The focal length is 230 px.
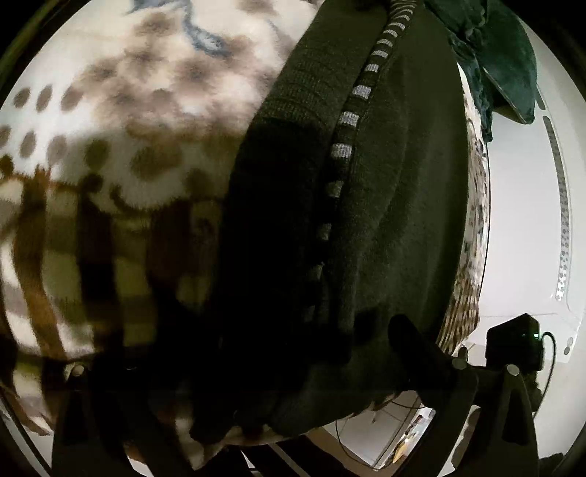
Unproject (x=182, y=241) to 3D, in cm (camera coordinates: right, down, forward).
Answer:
(-4.4, -0.3, 8.0)

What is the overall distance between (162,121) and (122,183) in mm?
28

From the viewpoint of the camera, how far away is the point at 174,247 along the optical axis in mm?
79

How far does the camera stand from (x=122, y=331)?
0.07 meters

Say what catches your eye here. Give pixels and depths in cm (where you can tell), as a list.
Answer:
- dark knit garment (403, 184)
- white blanket (128, 128): 5.8 cm
- dark teal cloth (513, 66)

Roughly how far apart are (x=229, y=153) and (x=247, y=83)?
39mm

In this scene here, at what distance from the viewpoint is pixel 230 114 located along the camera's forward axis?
0.08 meters

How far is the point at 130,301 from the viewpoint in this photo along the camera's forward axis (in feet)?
0.23

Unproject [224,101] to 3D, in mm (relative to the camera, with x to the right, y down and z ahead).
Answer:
(-31, -64, 79)

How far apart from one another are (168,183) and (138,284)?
4.1 centimetres

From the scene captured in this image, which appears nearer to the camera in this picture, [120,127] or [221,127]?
[120,127]

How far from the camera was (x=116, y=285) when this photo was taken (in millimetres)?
67

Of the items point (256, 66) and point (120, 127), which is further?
point (256, 66)

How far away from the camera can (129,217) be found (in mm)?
65

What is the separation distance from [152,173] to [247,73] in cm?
6.5

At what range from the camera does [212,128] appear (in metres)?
0.08

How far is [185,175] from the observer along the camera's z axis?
0.07 m
